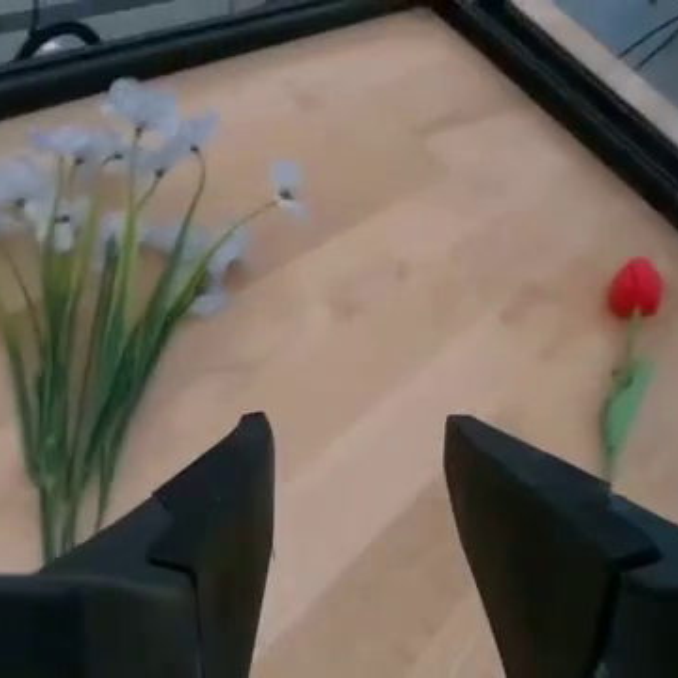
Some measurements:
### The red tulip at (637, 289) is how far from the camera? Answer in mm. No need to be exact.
It's 406mm away.

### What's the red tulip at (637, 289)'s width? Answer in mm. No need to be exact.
My estimate is 32mm.

